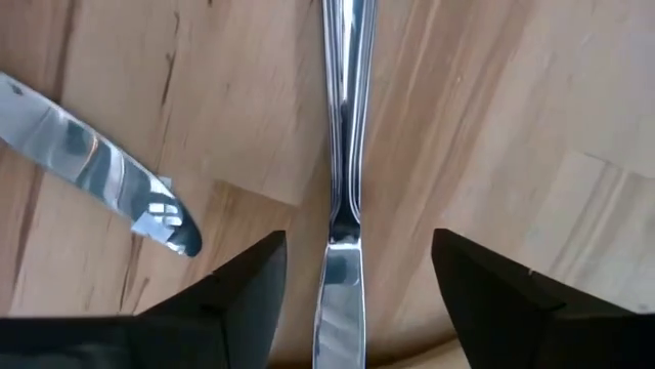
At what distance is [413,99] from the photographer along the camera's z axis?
120 mm

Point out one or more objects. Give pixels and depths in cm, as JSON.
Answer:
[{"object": "knife blade", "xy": [97, 168], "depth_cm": 11.4}, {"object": "wooden table", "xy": [491, 92], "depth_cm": 12.1}]

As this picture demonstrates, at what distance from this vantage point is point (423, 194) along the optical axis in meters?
0.12

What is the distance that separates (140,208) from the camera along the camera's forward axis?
4.62 inches

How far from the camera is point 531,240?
131 millimetres

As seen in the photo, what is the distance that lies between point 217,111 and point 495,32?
0.10 metres

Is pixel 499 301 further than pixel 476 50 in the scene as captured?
No

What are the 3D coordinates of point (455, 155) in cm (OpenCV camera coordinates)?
(4.6, -1.1, 12.4)

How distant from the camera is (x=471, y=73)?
120 millimetres

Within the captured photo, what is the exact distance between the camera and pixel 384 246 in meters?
0.13

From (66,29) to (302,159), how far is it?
89mm

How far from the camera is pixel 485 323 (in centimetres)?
7.6

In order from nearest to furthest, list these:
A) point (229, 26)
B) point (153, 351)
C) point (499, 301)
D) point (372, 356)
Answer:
point (153, 351), point (499, 301), point (229, 26), point (372, 356)

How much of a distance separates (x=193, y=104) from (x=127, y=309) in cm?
8.1

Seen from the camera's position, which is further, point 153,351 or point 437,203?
point 437,203

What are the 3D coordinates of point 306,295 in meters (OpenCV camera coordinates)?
(-0.011, 0.043, 0.128)

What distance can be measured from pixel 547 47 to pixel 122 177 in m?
0.16

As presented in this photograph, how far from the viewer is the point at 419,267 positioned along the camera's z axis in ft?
0.42
